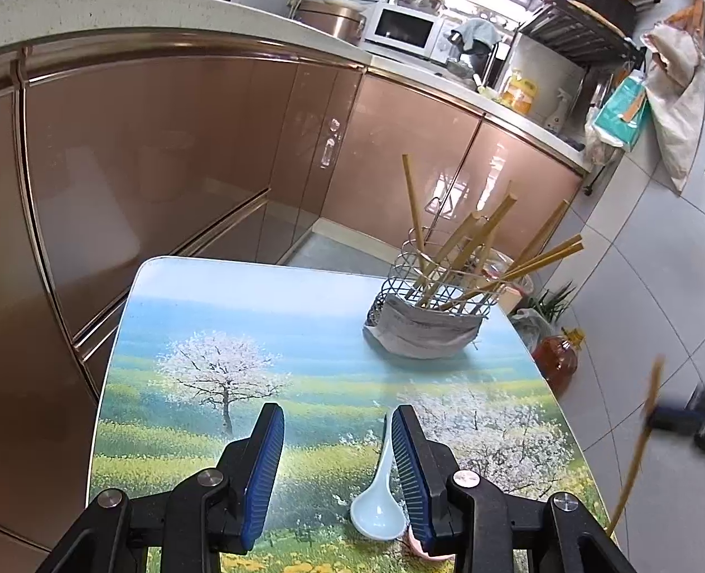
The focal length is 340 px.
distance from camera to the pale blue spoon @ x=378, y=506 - 25 cm
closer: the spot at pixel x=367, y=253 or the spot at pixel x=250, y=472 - the spot at pixel x=250, y=472
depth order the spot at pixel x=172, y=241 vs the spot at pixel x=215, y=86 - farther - the spot at pixel x=172, y=241
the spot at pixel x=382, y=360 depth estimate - 40 cm
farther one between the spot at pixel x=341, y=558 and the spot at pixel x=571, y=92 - the spot at pixel x=571, y=92
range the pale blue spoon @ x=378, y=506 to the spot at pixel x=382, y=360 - 19 cm
